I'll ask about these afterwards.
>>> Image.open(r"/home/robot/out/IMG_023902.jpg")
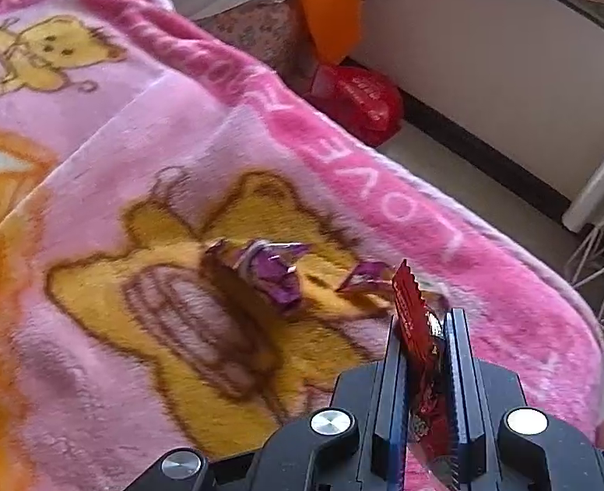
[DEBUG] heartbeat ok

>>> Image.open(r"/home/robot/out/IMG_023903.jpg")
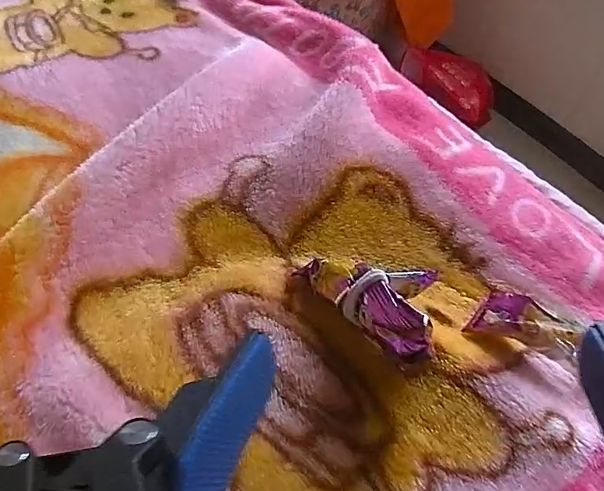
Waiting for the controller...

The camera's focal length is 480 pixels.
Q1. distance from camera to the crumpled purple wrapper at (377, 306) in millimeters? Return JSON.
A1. {"value_mm": 186}

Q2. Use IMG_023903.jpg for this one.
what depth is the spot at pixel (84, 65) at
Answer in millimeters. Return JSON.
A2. {"value_mm": 310}

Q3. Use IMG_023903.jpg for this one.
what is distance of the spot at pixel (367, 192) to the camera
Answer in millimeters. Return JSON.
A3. {"value_mm": 267}

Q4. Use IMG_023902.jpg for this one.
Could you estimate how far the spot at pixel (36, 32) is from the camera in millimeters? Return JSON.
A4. {"value_mm": 447}

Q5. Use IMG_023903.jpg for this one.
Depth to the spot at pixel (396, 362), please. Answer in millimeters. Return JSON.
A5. {"value_mm": 199}

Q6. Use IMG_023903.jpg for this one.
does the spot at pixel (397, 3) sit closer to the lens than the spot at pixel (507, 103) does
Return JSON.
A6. {"value": true}

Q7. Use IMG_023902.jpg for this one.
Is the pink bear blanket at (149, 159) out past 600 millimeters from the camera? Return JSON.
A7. {"value": false}

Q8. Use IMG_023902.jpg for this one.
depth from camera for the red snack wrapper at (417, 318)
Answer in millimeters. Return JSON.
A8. {"value_mm": 110}

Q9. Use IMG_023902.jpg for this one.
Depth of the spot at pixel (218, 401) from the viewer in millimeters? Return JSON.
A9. {"value_mm": 230}

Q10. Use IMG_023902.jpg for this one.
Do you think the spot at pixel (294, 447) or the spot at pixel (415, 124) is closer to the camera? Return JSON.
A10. {"value": "spot at pixel (294, 447)"}

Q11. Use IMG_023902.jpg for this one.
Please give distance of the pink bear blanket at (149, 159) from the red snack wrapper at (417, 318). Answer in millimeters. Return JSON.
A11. {"value_mm": 277}

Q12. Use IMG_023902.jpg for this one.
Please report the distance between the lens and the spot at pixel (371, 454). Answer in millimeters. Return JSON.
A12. {"value_mm": 77}

